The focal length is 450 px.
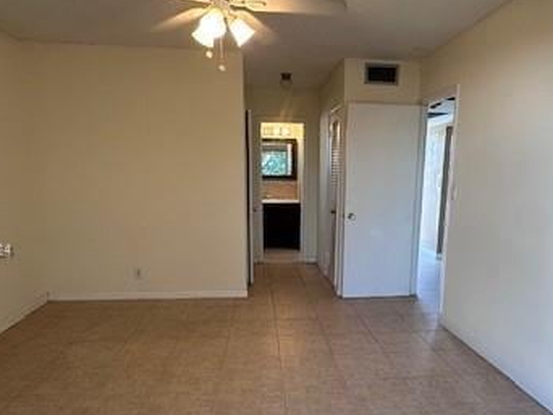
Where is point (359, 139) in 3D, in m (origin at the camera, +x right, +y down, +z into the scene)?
(0.89, -0.69, 4.80)

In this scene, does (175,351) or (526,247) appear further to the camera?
(175,351)

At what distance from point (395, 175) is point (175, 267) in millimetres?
2568

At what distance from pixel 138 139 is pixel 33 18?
1326mm

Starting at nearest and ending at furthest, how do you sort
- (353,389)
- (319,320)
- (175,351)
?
(353,389) < (175,351) < (319,320)

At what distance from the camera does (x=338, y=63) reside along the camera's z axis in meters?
5.05

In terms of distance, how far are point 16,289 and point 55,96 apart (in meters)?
1.90

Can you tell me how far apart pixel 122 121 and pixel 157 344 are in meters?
2.34

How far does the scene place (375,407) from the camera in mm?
2583

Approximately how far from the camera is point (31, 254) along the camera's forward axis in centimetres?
460

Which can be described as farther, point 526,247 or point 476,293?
point 476,293

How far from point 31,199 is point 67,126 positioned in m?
0.80

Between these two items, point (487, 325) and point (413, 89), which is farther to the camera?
point (413, 89)

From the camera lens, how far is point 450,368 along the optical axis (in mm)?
3114

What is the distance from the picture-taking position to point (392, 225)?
16.1 ft

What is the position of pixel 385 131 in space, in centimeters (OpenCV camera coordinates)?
(117, -78, 482)

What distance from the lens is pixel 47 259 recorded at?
4.82m

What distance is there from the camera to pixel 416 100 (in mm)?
4877

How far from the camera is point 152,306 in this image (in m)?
4.65

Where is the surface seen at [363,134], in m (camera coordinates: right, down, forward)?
(0.93, -0.74, 4.80)

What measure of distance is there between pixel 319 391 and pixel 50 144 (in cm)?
362

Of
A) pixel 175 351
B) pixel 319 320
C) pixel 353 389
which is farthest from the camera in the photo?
pixel 319 320

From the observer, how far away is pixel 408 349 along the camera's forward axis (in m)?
3.46
